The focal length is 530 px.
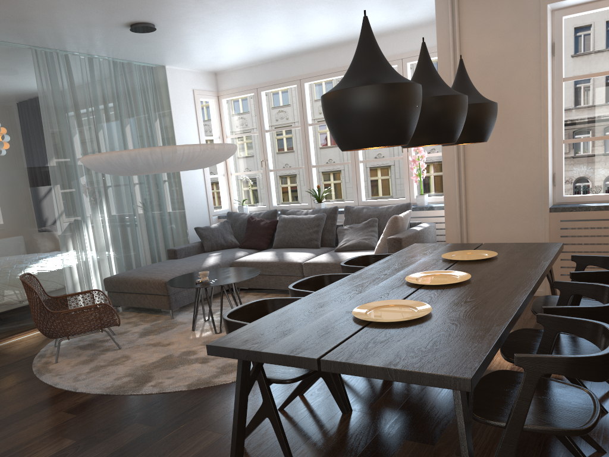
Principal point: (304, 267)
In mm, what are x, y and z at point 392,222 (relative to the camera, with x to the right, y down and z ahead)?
(842, -434, 5049)

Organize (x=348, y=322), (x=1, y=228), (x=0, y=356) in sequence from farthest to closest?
(x=1, y=228) → (x=0, y=356) → (x=348, y=322)

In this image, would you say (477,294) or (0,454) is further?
(0,454)

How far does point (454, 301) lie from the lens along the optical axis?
2471 millimetres

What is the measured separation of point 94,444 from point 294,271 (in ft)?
9.89

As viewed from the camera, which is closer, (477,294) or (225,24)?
(477,294)

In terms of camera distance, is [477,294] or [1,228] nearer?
[477,294]

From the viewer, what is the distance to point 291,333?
7.30ft

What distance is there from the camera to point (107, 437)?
115 inches

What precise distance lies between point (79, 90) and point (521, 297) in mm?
5081

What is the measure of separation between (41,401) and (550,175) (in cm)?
445

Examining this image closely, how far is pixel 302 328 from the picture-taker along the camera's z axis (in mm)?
2276

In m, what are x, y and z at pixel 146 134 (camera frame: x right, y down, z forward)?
(-1.92, -1.62, 6.38)

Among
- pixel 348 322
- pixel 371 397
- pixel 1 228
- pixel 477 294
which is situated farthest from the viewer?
pixel 1 228

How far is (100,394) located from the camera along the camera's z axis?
3542 mm

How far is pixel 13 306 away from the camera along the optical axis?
5.05 m

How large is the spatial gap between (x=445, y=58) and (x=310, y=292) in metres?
3.07

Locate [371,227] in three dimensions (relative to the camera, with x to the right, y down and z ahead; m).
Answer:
(0.73, -0.44, 5.76)

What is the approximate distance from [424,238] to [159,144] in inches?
138

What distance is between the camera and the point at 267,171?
23.9ft

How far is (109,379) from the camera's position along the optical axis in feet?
12.4

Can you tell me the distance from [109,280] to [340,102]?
429 centimetres

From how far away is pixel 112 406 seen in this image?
3.32 m
